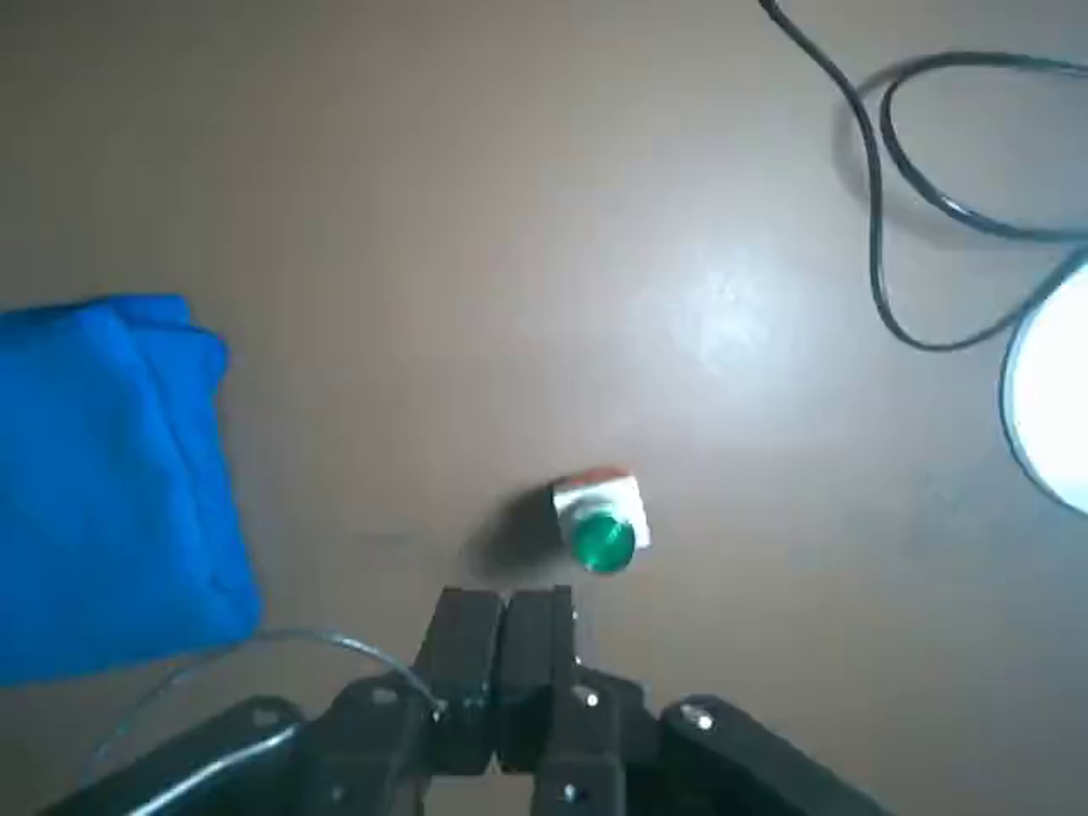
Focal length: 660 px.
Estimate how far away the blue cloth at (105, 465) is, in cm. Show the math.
Real size ≈ 17.6 cm
Edge pixels: (84, 303), (132, 661)
Apparent size = sqrt((132 - 84)^2 + (661 - 303)^2) = 361 px
Distance = focal length * real size / apparent size = 660 * 17.6 / 361 = 32.2 cm
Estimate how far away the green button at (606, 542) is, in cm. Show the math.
Real size ≈ 2.4 cm
Edge pixels: (572, 542), (634, 542)
Apparent size = 634 - 572 = 62 px
Distance = focal length * real size / apparent size = 660 * 2.4 / 62 = 25.5 cm
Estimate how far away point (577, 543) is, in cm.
25.4
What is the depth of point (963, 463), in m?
0.323
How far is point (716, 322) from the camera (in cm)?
31.7
